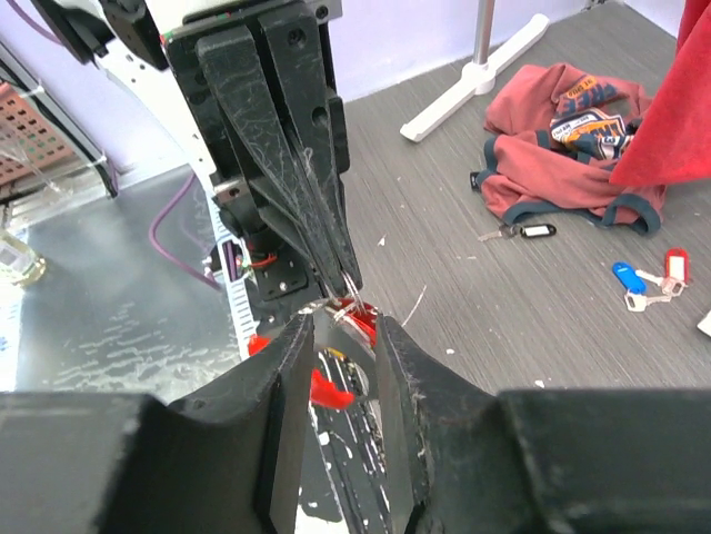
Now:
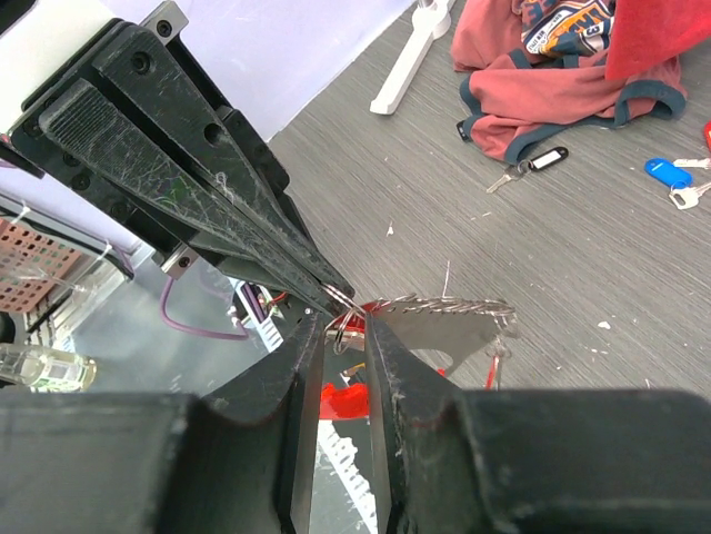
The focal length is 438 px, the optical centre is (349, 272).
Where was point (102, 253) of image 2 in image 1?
[95, 161]
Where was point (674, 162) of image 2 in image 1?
[636, 271]
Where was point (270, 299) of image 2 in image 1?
[249, 263]
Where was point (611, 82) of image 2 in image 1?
[611, 187]
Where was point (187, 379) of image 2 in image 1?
[138, 310]
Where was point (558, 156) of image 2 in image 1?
[546, 231]
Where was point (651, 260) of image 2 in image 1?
[594, 343]
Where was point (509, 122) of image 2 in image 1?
[516, 188]
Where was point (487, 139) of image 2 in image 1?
[493, 195]
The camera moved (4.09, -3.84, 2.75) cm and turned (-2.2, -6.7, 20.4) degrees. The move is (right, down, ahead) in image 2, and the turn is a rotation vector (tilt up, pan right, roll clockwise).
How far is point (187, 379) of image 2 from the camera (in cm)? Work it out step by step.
In image 1: (138, 310)
Lens distortion: small
Corrected for the turn = (138, 310) rotated by (2.2, 6.7, -20.4) degrees = (220, 351)
Disparity in x = 220 - 187 = 33 px
Pixels from centre = 220 - 349 = -129 px
Depth = (focal length · move right - pixels from centre · move ahead) / disparity = (438 · 4.09 - (-129) · 2.75) / 33 = (1791.42 - (-354.75)) / 33 = 2146.17 / 33 = 65.0 cm
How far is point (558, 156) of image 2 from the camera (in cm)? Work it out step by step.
In image 1: (546, 231)
Lens distortion: small
Corrected for the turn = (546, 231) rotated by (2.2, 6.7, -20.4) degrees = (580, 131)
Disparity in y = 131 - 156 = -25 px
Pixels from centre = 131 - 272 = -141 px
Depth = (focal length · move down - pixels from centre · move ahead) / disparity = (438 · (-3.84) - (-141) · 2.75) / (-25) = (-1681.92 - (-387.75)) / (-25) = -1294.17 / (-25) = 51.8 cm
